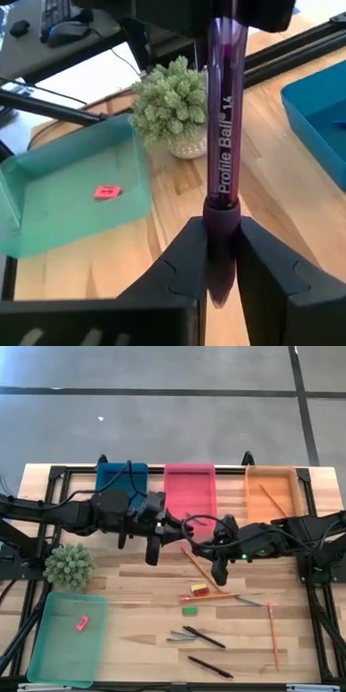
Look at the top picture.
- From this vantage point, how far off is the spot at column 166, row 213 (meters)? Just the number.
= 0.496
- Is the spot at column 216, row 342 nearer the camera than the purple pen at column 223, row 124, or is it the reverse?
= purple pen at column 223, row 124
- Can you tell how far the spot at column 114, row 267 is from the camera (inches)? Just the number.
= 18.3
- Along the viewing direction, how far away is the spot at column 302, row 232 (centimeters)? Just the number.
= 40.1
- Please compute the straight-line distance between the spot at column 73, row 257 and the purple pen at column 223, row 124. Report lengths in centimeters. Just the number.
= 46.6
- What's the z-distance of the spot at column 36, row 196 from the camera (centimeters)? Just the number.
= 61.4
